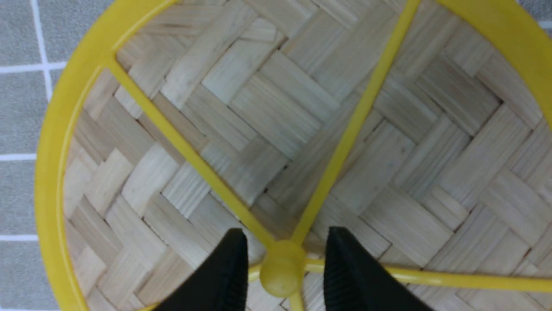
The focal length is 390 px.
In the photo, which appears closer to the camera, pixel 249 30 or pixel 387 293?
pixel 387 293

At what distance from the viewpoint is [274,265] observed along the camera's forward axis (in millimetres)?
124

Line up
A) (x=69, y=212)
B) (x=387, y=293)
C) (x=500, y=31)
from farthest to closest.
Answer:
(x=69, y=212), (x=500, y=31), (x=387, y=293)

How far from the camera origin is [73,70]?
0.150m

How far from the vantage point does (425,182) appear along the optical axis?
131mm

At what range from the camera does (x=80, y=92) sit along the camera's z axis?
0.492 ft

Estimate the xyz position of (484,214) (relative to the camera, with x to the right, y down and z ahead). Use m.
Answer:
(0.069, 0.018, 0.131)

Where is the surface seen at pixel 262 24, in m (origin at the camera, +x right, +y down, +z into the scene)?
(-0.005, -0.046, 0.133)

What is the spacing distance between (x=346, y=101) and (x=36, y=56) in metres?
0.133

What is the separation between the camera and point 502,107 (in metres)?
0.126

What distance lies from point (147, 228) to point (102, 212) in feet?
0.064

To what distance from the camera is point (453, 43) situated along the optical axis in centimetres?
12.5

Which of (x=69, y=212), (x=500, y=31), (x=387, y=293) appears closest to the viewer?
(x=387, y=293)

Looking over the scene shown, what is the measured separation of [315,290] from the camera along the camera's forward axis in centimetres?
14.0

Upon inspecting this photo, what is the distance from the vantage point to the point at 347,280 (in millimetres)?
89

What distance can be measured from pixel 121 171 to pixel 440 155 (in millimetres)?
116

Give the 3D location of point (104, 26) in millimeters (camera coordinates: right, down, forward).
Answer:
(-65, -50, 146)

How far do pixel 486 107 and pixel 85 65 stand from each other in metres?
0.143

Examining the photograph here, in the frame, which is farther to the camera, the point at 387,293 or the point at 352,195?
the point at 352,195

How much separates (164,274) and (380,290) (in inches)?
3.82

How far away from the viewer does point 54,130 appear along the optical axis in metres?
0.154

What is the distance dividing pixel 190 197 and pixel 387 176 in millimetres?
71
